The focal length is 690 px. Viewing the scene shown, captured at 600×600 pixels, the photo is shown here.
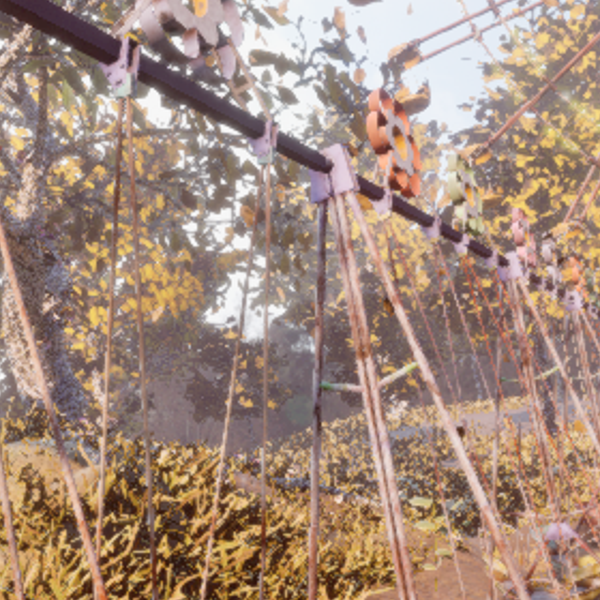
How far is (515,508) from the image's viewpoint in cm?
2551

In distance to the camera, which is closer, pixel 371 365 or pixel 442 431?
pixel 371 365

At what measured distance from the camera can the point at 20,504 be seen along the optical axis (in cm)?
1236

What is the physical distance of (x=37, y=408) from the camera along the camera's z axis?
2101 cm

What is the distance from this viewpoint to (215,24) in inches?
200

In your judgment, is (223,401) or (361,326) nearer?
(361,326)

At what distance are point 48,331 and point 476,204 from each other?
1659cm

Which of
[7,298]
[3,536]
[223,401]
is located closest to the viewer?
[3,536]

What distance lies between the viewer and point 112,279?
4163 mm

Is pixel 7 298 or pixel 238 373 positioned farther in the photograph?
pixel 238 373

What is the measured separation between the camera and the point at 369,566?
48.3 feet

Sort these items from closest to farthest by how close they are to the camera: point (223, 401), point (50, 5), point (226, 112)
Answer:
point (50, 5)
point (226, 112)
point (223, 401)

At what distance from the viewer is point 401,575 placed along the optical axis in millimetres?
5486

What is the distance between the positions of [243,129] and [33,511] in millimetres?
9307

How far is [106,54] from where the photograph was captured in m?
4.07

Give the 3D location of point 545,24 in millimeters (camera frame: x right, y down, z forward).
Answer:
(22857, -24722, 66353)

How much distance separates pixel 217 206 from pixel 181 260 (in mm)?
17149

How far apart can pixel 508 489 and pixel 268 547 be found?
16.9 meters

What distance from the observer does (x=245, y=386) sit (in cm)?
5242

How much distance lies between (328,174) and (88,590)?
7424 mm

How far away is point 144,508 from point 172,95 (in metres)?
8.71

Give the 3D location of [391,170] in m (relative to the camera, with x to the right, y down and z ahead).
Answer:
(0.99, -1.30, 7.46)

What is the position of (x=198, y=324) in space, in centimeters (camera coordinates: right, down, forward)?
(-781, 233, 5459)
